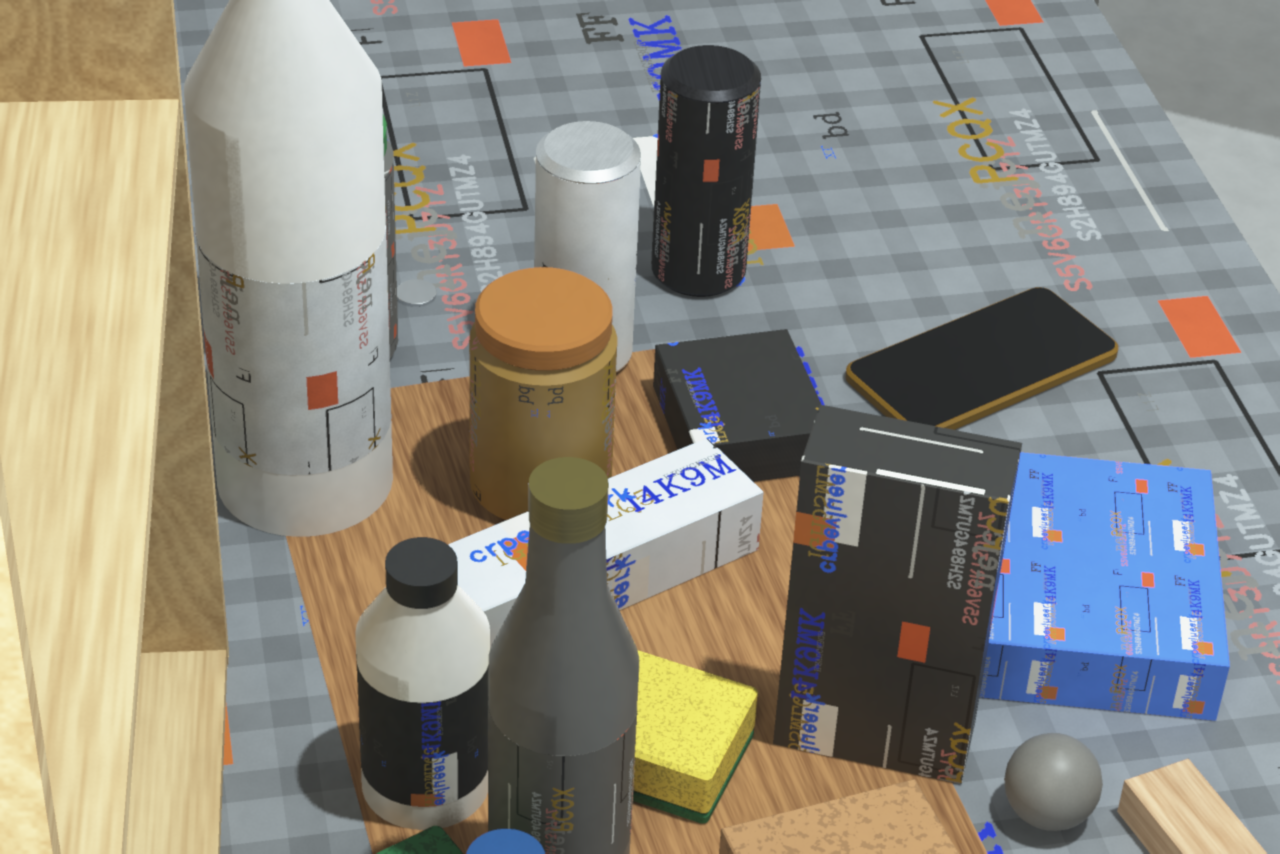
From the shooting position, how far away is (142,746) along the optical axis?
1188 millimetres

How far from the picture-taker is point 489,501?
1.32 metres

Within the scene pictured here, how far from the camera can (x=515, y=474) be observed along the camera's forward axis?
4.254ft

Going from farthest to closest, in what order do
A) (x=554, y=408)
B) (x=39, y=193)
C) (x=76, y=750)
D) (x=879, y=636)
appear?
(x=554, y=408), (x=879, y=636), (x=39, y=193), (x=76, y=750)

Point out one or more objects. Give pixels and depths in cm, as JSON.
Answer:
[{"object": "bottle", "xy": [564, 679], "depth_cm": 103.0}, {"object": "can", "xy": [591, 213], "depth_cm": 134.0}]

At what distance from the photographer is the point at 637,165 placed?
1342mm

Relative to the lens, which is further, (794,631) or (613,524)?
(613,524)

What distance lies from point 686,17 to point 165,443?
652 mm

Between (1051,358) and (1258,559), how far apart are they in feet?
0.56

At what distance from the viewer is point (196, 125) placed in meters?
1.18

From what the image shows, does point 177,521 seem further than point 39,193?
Yes

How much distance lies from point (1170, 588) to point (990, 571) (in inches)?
6.67

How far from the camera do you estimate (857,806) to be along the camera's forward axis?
1.13 m

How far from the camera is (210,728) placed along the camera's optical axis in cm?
119.8

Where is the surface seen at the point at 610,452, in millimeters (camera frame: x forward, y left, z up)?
(1319, 15, -13)

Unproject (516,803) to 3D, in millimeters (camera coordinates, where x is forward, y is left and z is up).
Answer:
(1076, 50, -152)

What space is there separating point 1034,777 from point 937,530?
0.419 feet

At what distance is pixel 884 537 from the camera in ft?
3.68
